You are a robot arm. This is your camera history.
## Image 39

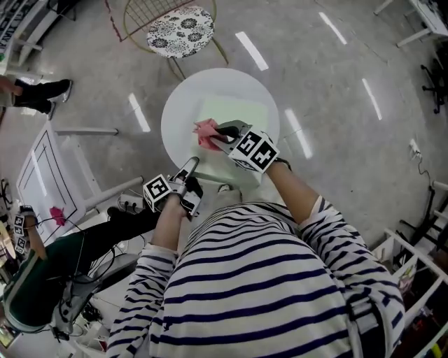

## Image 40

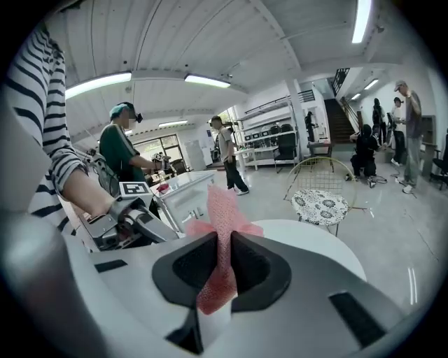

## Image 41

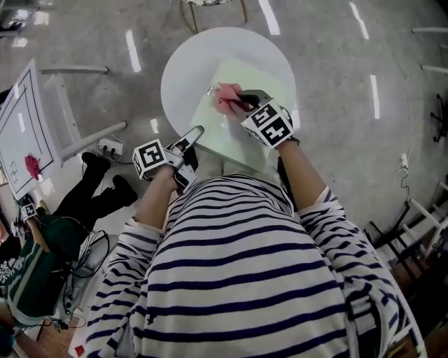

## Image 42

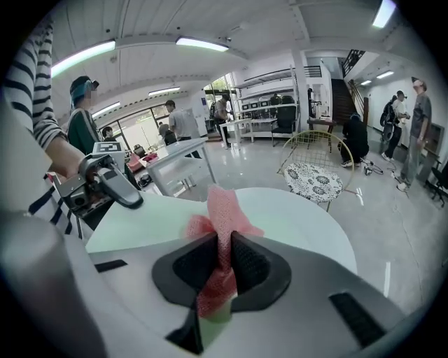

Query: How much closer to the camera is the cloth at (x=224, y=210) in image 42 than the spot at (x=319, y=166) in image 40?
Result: 7 feet
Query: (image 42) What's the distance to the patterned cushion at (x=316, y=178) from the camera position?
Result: 2 feet
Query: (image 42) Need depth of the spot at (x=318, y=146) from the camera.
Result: 7 feet
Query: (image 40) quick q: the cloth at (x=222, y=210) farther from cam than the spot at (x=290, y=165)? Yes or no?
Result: no
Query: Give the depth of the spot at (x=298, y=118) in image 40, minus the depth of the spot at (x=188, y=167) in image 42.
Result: 5 feet
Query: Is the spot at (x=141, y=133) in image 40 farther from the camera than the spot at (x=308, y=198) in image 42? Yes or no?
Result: yes
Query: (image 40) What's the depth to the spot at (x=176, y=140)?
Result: 17 feet
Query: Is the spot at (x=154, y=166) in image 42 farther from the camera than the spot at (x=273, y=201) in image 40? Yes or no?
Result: no
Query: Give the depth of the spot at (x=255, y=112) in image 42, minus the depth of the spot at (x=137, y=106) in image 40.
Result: 3 feet
